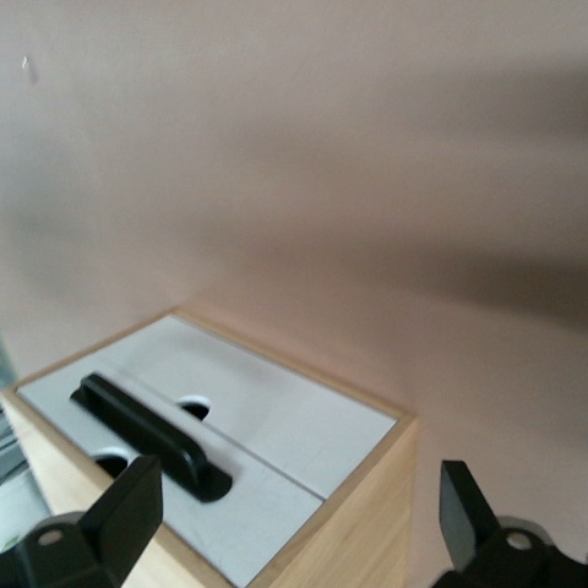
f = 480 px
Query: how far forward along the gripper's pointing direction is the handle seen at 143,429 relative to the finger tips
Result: The handle seen at 143,429: 19.9 cm.
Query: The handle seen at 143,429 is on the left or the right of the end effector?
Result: Left, judging by the image.
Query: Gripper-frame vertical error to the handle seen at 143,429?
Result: The gripper should go 6.8 cm down.
